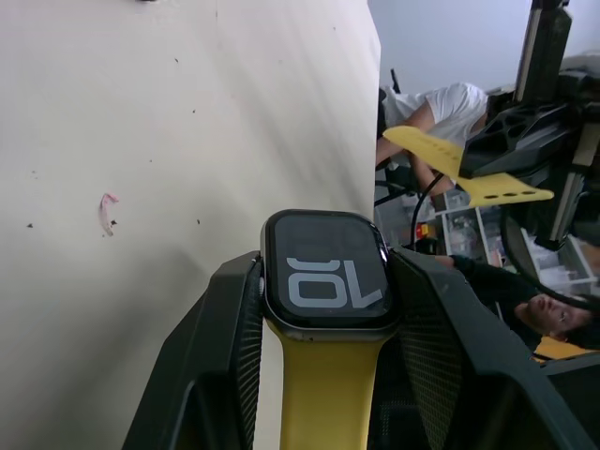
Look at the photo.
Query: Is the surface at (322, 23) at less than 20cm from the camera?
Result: No
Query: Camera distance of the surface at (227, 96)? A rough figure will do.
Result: 16cm
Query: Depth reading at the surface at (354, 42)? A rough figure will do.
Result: 41cm
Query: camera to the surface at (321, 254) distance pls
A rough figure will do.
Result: 10cm
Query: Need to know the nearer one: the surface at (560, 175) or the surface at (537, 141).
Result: The surface at (537, 141)
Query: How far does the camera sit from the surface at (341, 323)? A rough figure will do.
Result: 8cm
